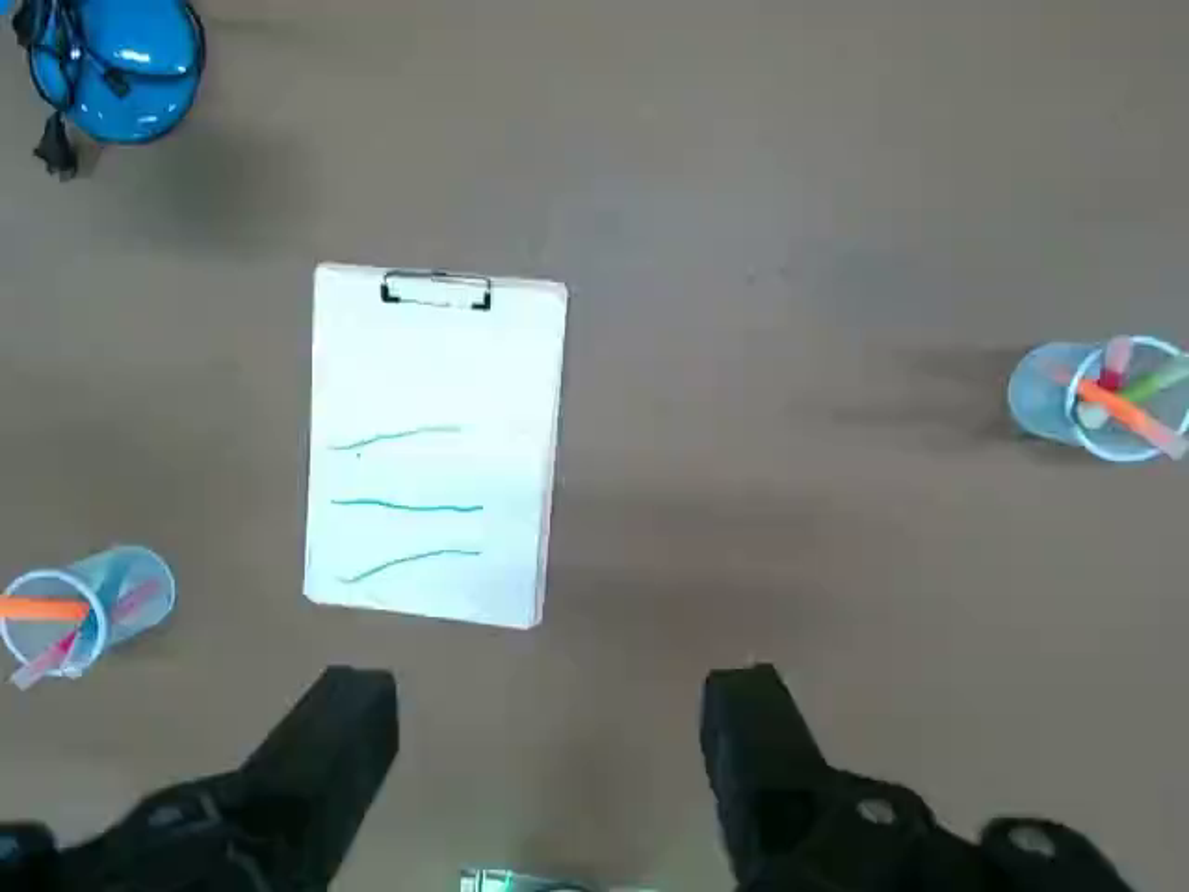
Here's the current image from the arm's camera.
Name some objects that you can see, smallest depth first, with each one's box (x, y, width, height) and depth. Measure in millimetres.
1. pink marker: [1098, 336, 35, 56]; 492 mm
2. orange marker: [1053, 368, 136, 91]; 523 mm
3. clear blue plastic cup: [1007, 336, 182, 127]; 559 mm
4. orange marker: [0, 597, 91, 26]; 562 mm
5. pink marker: [9, 580, 151, 111]; 569 mm
6. blue device with cord: [13, 0, 193, 178]; 573 mm
7. clear blue plastic cup: [0, 546, 176, 132]; 627 mm
8. white clipboard: [303, 264, 264, 364]; 635 mm

